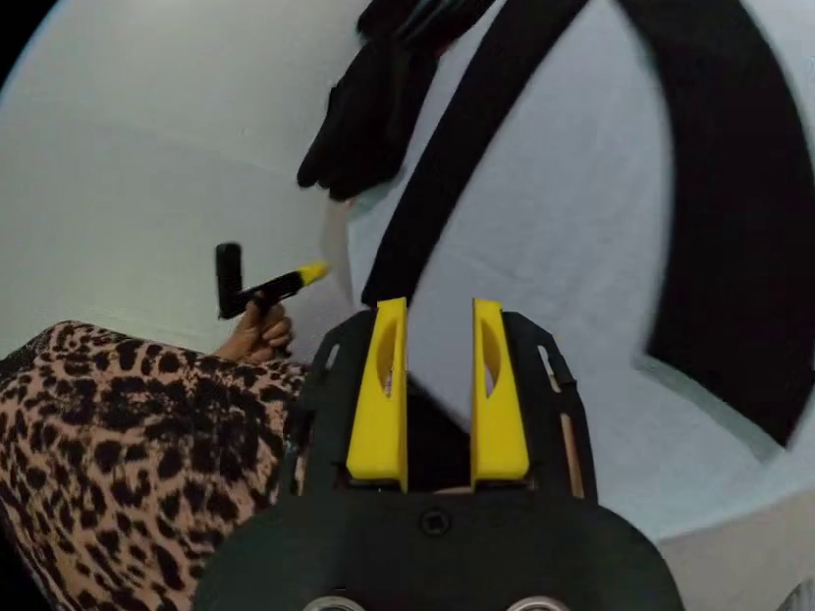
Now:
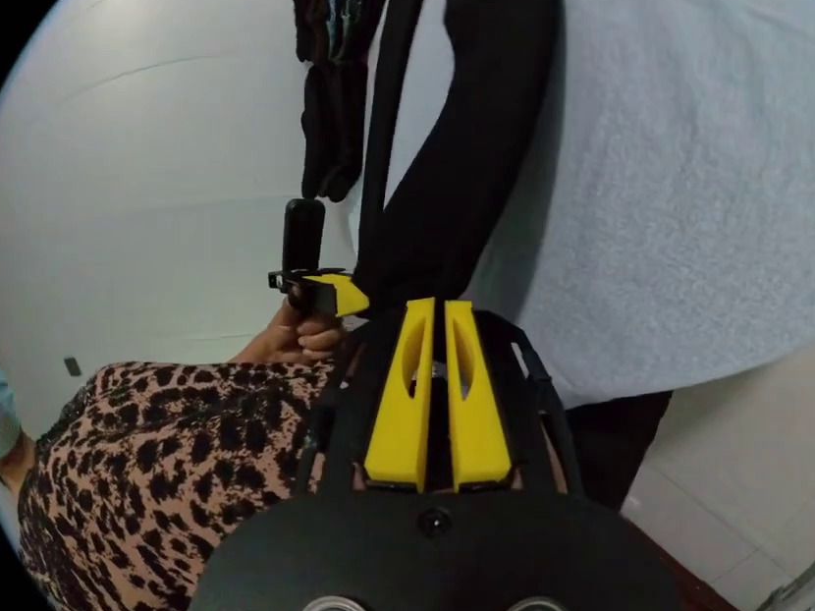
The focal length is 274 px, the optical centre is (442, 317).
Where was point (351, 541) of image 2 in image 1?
on the gripper
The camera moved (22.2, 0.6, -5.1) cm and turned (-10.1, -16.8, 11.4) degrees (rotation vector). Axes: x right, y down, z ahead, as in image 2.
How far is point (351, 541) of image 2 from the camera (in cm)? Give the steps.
Same point in image 1: it moves with the camera, so can't triangulate
Estimated depth ≈ 4.1 cm
